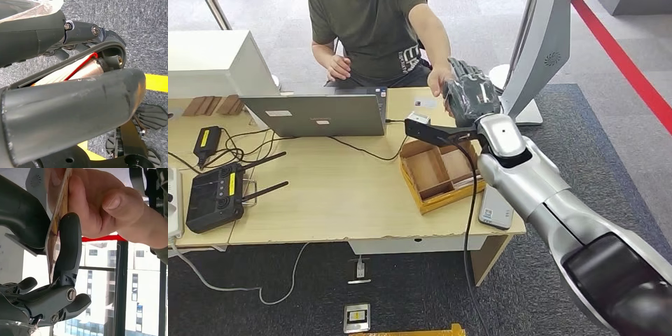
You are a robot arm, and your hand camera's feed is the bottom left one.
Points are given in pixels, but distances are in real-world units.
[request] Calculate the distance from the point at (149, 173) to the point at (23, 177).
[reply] 165.6 cm.
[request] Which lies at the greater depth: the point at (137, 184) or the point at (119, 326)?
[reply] The point at (119, 326).
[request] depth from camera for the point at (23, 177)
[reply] 223.8 cm.
